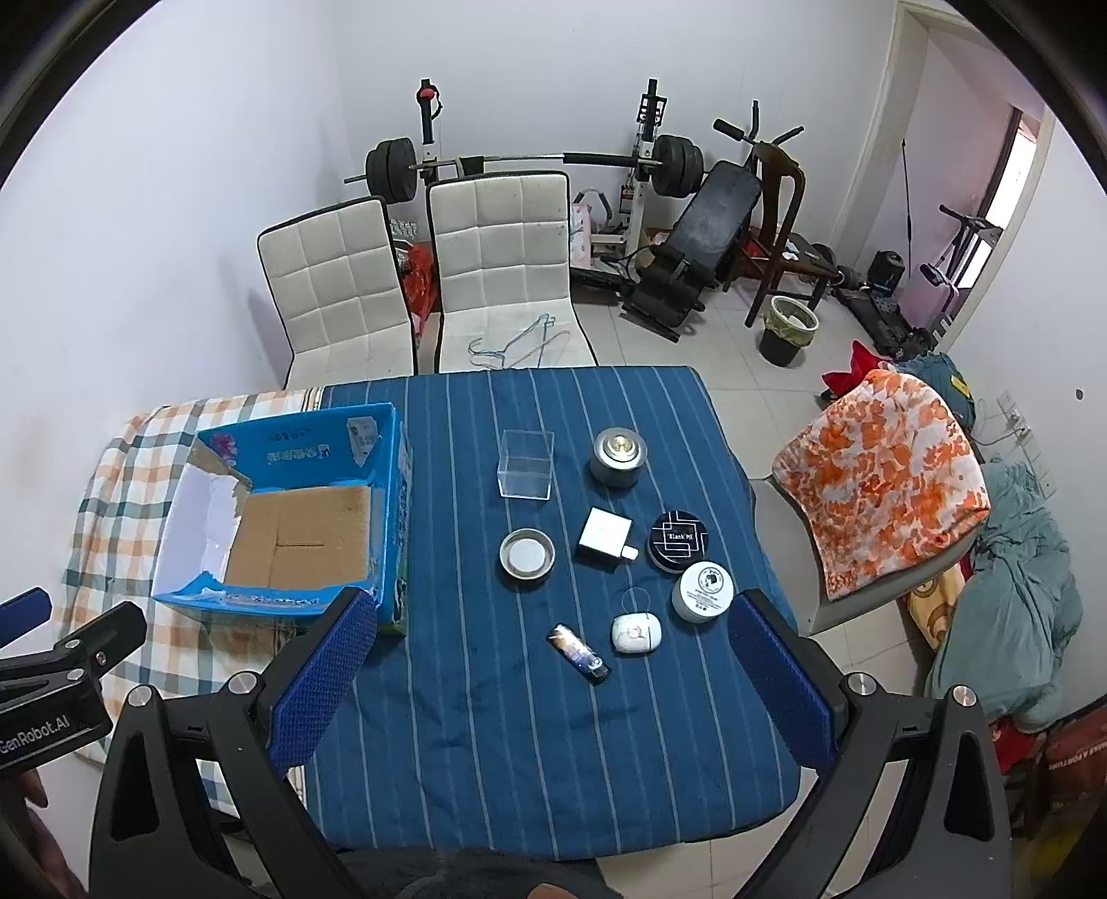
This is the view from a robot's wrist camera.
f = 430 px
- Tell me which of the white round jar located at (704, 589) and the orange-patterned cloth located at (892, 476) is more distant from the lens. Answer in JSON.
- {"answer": "orange-patterned cloth"}
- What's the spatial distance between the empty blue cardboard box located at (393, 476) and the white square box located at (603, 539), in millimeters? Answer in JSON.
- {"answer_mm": 252}
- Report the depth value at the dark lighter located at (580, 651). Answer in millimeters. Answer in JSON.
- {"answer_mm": 441}
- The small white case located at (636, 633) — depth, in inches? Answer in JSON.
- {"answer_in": 17.4}
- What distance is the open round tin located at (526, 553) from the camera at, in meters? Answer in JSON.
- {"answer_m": 0.492}
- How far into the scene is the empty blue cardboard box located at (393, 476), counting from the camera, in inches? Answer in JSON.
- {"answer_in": 17.4}
